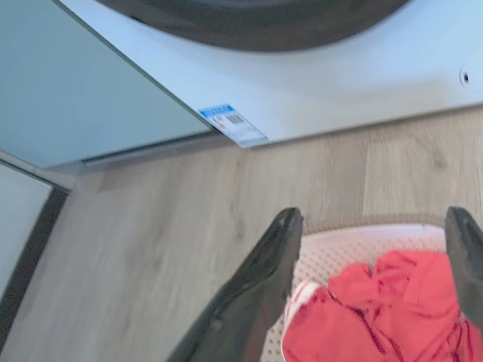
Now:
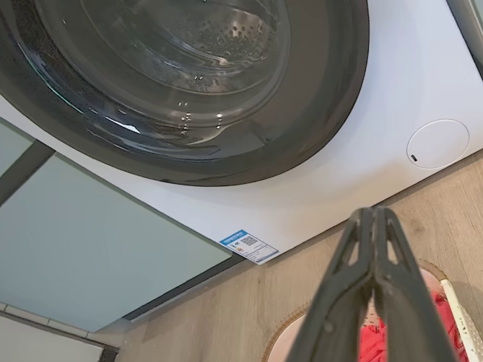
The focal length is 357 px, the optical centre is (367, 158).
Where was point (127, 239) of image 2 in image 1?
[82, 77]
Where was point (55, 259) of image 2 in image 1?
out of view
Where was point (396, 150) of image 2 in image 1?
[450, 61]
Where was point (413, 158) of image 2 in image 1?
[464, 77]
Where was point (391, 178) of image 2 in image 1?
[428, 94]
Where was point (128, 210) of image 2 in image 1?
[84, 43]
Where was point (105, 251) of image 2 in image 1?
[54, 85]
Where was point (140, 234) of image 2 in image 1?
[99, 75]
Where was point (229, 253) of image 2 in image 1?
[208, 126]
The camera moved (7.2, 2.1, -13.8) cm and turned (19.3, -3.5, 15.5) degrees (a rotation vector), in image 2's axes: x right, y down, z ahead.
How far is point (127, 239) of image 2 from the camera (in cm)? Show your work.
Same point in image 1: (82, 77)
Lens distortion: too large to triangulate
Depth ≈ 71.3 cm
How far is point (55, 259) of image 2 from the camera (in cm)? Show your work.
Same point in image 1: out of view, so can't triangulate
Depth ≈ 73.1 cm
